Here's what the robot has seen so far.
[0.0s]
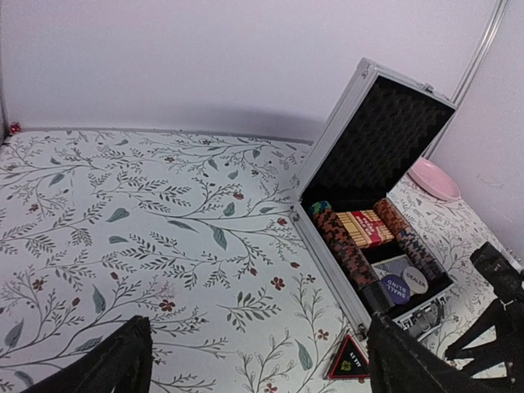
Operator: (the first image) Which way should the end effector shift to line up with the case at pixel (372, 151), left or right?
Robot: right
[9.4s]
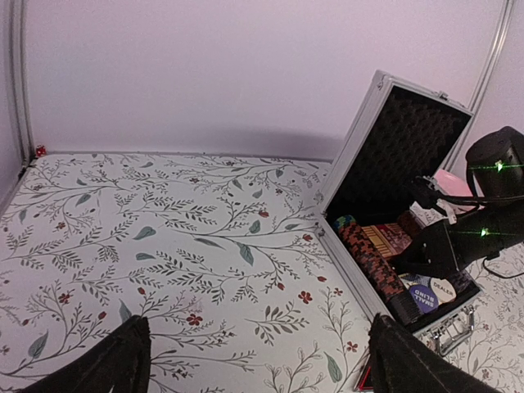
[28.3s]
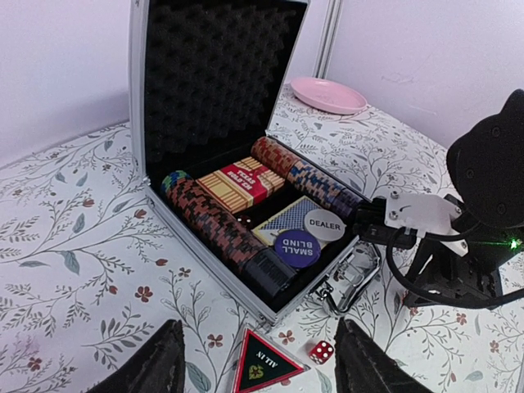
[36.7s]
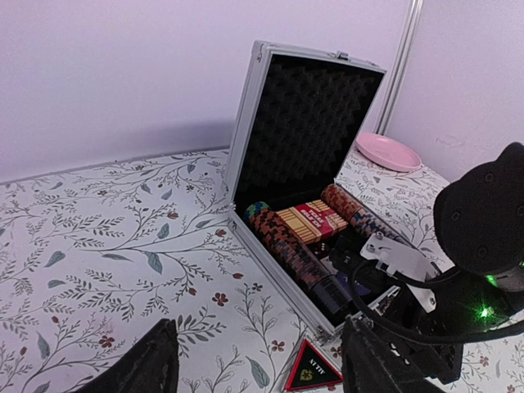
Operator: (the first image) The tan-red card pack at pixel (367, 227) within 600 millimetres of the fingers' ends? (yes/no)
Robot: yes
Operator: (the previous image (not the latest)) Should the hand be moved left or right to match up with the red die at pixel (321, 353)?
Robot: right
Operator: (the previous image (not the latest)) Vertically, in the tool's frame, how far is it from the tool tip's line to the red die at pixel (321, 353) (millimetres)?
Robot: down by 125 millimetres
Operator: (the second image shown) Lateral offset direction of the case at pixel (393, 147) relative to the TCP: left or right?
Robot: right
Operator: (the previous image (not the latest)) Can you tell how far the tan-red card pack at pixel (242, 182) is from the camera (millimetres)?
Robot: 333 millimetres
